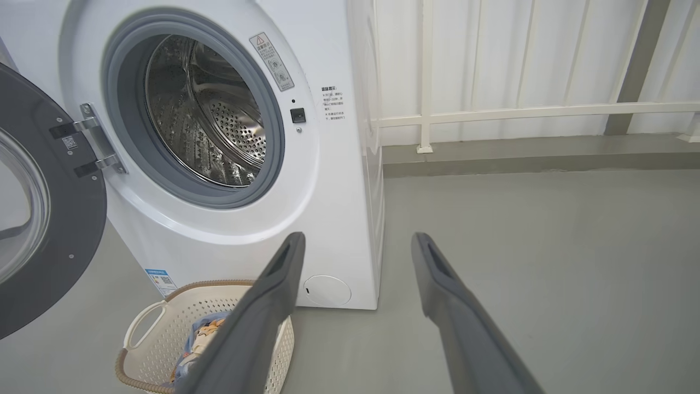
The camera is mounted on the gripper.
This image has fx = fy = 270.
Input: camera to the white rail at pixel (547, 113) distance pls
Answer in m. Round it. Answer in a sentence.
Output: Along the camera's viewing axis, the white rail at pixel (547, 113) is 1.04 m out.
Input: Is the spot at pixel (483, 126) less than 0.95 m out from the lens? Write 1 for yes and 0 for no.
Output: 0
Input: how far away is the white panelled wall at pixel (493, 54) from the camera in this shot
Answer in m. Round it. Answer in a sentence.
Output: Judging by eye, the white panelled wall at pixel (493, 54) is 1.01 m from the camera.
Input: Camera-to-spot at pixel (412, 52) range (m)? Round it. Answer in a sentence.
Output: The camera is separated from the spot at pixel (412, 52) by 1.05 m.
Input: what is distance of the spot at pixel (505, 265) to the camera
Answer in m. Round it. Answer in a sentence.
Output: Along the camera's viewing axis, the spot at pixel (505, 265) is 0.67 m out.
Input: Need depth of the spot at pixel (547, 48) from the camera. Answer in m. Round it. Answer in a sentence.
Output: The camera is separated from the spot at pixel (547, 48) by 0.97 m.
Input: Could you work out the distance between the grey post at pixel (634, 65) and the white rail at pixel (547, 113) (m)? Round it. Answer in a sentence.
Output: The segment joining the grey post at pixel (634, 65) and the white rail at pixel (547, 113) has a length of 0.33 m.
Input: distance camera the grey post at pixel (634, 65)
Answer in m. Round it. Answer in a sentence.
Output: The grey post at pixel (634, 65) has a depth from the camera of 0.92 m.
